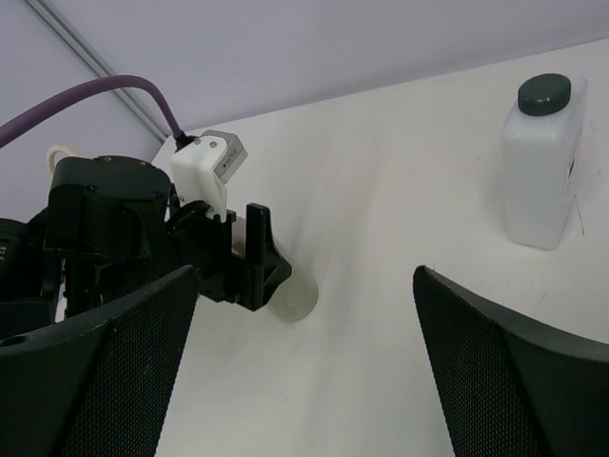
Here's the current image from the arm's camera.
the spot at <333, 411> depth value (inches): 15.3
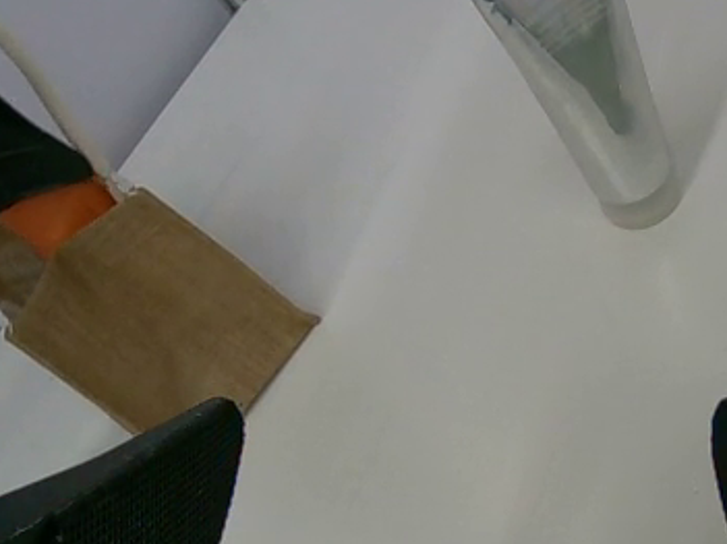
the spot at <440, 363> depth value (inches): 19.1
